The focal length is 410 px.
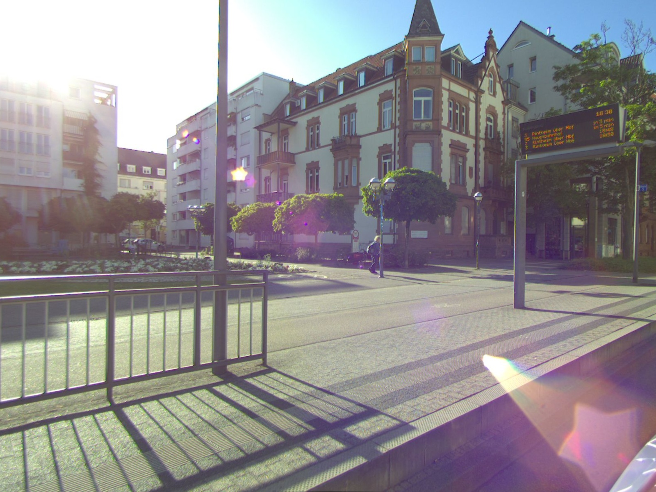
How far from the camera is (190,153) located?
61883 mm

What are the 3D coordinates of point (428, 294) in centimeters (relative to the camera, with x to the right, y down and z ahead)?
(257, 118, 1034)

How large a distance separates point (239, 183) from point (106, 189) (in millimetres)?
14860

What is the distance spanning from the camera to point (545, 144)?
24.6 ft

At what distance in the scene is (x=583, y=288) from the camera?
11087mm

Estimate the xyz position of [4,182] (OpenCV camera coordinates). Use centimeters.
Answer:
(-3181, -604, 4042)

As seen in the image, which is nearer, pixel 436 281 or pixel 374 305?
pixel 374 305

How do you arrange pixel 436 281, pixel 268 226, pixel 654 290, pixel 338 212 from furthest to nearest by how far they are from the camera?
pixel 268 226, pixel 338 212, pixel 436 281, pixel 654 290

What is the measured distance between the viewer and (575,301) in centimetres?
840

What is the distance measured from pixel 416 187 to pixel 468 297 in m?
10.9

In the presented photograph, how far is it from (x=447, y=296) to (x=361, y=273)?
7208 millimetres

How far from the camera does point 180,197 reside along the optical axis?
65235 millimetres

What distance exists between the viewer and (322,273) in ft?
55.0

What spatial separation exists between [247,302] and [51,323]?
3828 millimetres

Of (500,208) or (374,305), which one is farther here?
(500,208)

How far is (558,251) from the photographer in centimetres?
3665

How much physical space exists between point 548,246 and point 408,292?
32.1 meters

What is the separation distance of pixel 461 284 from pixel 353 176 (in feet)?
84.7

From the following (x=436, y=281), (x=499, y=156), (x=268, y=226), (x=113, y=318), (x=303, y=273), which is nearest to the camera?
(x=113, y=318)

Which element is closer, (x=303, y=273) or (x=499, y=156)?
(x=303, y=273)

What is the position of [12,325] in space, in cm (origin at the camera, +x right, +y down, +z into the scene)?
(-542, 132, 709)

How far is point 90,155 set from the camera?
45188 mm

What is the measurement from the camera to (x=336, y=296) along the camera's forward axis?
10.6m
